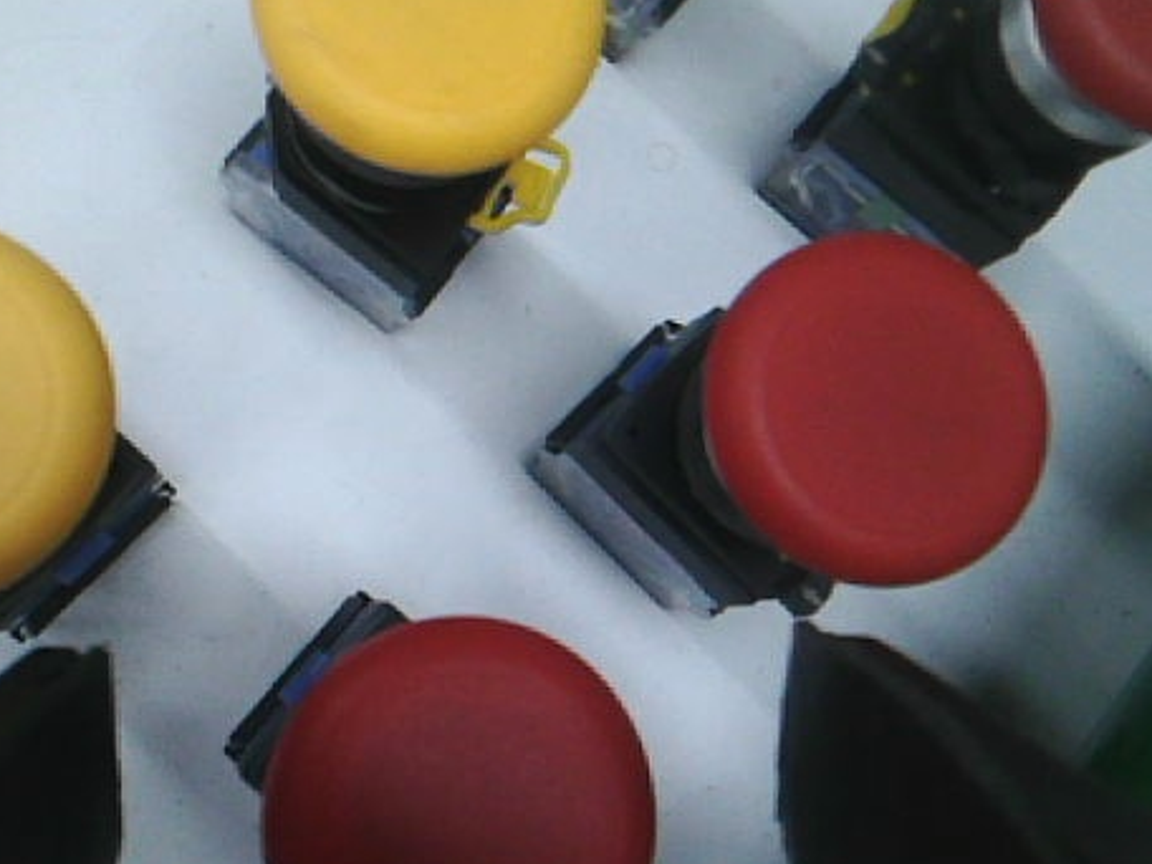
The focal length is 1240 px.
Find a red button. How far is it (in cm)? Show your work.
Pixel: (458, 784)
Opposite edges: (264, 824), (653, 824)
Size in pixels = 653 - 264 = 389 px
True size ~ 3.8 cm
Distance from the camera = focal length * true size / size in pixels = 1240 * 3.8 / 389 = 12.1 cm
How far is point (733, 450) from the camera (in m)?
0.13
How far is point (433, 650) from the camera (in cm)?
12.0
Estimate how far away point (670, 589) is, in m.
0.19
